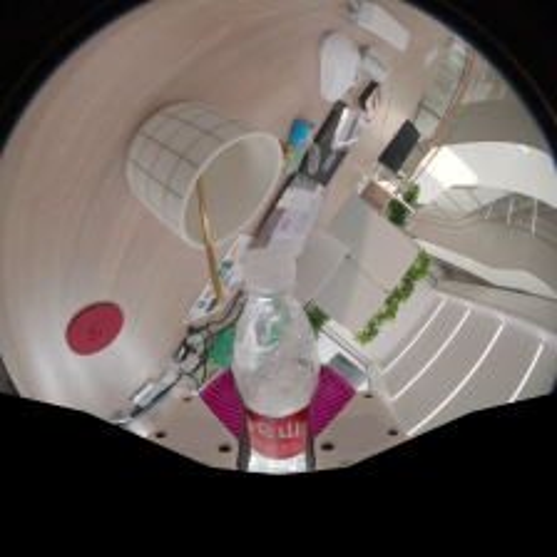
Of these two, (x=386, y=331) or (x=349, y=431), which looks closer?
(x=349, y=431)

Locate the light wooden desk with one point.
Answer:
[88, 237]

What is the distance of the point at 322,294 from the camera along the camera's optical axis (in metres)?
2.744

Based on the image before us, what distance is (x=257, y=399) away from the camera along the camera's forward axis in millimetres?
101

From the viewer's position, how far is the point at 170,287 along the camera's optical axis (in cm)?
28.0

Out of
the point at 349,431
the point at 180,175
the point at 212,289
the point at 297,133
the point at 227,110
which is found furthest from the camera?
the point at 212,289

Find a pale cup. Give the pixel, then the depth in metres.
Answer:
[200, 162], 0.091 metres

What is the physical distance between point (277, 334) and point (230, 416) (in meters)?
0.047

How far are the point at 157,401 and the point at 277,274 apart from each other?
0.730 metres

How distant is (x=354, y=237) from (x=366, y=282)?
0.592 meters

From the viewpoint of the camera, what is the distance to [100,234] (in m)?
0.132

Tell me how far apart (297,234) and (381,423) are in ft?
1.496

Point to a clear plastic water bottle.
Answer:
[277,361]

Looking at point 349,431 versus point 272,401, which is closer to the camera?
point 349,431

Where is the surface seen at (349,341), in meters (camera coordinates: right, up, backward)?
(2.007, -1.867, -5.873)

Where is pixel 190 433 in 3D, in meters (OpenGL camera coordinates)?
(-0.037, -0.065, -0.066)

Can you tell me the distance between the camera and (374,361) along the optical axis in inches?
226.72

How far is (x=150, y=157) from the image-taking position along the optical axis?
9.9cm

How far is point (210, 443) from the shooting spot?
0.204ft

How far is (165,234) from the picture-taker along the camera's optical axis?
20.8cm
